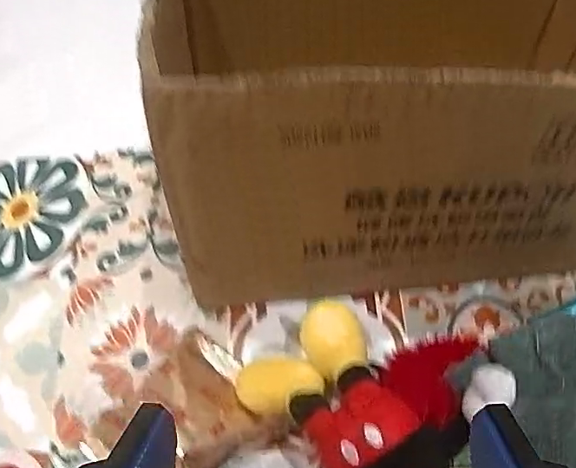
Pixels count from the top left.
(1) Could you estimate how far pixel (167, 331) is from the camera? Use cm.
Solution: 27.3 centimetres
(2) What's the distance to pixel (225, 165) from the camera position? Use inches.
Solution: 7.0 inches
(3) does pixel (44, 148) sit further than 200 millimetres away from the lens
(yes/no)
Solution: Yes
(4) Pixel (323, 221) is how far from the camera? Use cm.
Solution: 21.4 centimetres
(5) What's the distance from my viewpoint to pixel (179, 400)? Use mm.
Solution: 217 millimetres
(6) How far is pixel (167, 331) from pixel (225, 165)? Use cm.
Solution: 12.7 centimetres
